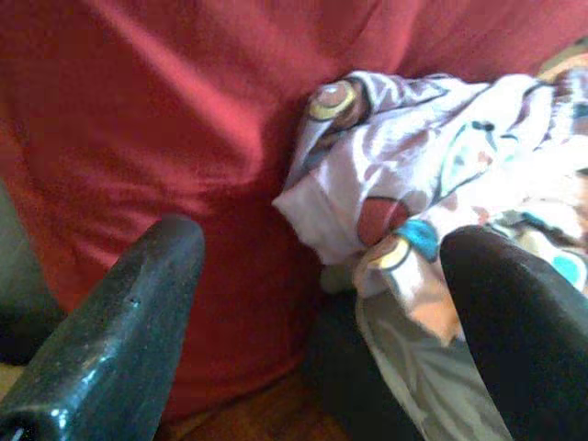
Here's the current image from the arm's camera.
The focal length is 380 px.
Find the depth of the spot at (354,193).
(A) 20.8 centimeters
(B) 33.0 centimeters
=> B
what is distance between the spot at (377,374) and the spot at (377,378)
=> 0.6 centimeters
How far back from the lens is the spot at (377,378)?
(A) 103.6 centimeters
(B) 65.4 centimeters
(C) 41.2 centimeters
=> C
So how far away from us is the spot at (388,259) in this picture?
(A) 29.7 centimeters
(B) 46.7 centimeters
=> A
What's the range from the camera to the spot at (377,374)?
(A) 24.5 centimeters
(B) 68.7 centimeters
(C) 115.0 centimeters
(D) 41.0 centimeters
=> D
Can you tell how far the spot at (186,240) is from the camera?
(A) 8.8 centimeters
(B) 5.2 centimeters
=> A
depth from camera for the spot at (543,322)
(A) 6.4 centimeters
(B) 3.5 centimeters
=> A
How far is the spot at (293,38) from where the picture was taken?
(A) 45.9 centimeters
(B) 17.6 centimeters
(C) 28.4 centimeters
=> C
